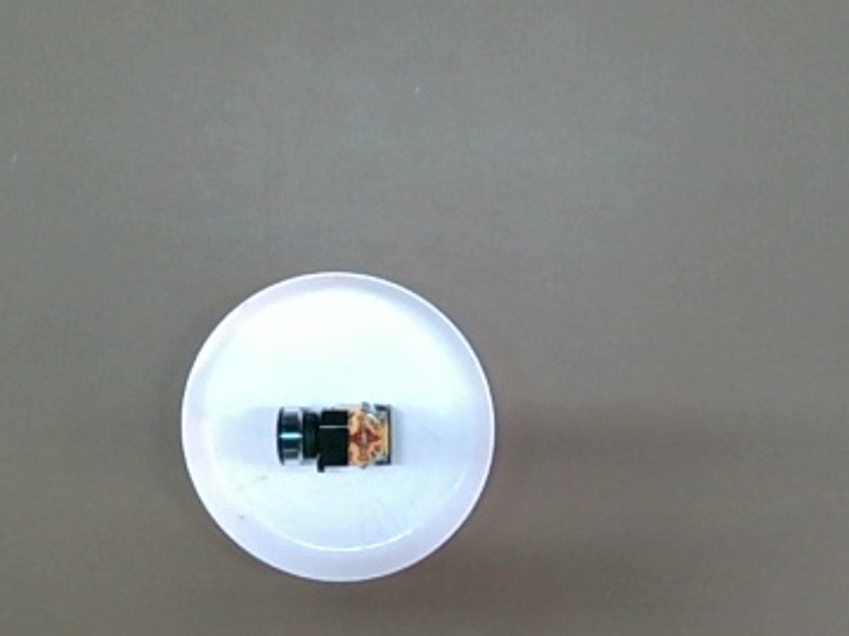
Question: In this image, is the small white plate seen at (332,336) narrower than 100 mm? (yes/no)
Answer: no

